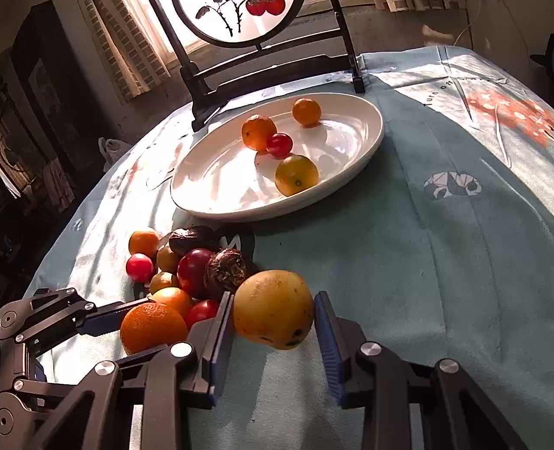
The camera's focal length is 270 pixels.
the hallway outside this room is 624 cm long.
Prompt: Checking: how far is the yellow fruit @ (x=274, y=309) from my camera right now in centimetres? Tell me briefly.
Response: Roughly 10.6 centimetres.

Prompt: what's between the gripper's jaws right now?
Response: a round yellow-orange fruit is between the jaws.

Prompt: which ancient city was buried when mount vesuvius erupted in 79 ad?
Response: pompeii was buried by the eruption, along with nearby towns like herculaneum.

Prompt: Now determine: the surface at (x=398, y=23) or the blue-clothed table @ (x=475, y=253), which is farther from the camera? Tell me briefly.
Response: The surface at (x=398, y=23), by depth.

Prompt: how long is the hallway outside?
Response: 624 cm

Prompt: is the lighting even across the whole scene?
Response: no, bright light falls on parts of the table while the left background is quite dark.

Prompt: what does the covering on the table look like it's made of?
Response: it looks like fabric or a thin, cloth-like plastic.

